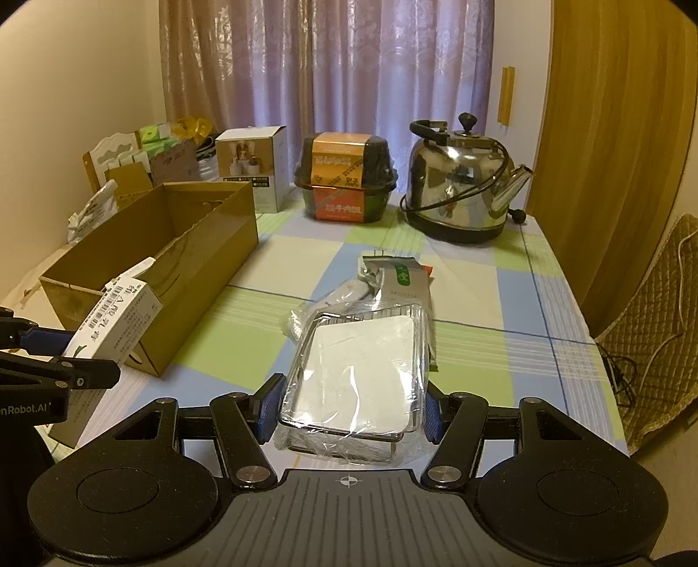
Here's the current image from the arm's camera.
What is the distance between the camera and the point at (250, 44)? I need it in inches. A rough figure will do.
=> ~48 inches
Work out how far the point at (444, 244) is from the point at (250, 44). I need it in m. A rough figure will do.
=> ~1.51 meters
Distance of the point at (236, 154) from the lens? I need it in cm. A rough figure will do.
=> ~61 centimeters
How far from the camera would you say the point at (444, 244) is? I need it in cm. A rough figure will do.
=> ~60 centimeters
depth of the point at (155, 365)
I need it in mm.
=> ~341 millimeters
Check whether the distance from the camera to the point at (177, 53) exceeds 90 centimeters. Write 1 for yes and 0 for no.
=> 1
